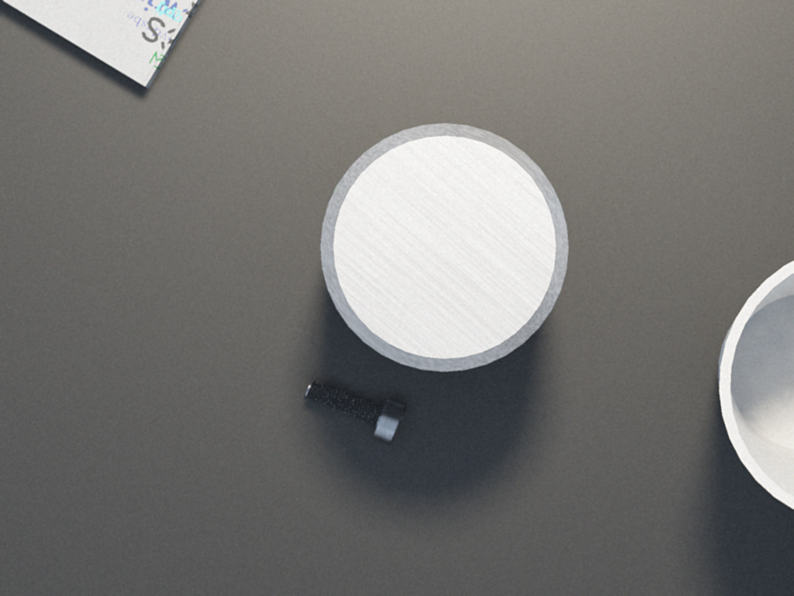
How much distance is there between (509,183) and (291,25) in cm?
14.2

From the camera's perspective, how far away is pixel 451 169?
2.728 ft

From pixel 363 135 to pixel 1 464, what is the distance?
0.165 m

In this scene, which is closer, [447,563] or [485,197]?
[485,197]

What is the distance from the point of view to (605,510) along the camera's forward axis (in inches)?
37.11

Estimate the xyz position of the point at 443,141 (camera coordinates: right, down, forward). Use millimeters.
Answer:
(14, -46, 831)

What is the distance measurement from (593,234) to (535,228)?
11.3 cm

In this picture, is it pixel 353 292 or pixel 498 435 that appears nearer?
pixel 353 292

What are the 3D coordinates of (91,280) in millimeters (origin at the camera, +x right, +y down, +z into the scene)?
(-103, -6, 942)

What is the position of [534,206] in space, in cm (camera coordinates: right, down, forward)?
(4.1, -2.7, 83.2)

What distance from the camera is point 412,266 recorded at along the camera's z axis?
83.2 cm

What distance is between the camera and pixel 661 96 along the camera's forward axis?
941 millimetres

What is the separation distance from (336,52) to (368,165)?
11.8 centimetres

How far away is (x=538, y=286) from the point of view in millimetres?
832

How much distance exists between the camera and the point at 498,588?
0.943 meters

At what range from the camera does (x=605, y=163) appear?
0.941m

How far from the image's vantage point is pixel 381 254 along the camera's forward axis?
83.2 centimetres

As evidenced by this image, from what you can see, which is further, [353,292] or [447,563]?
[447,563]

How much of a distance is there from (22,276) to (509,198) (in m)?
0.195

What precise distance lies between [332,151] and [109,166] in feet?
0.246

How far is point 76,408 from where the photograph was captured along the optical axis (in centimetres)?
94.2
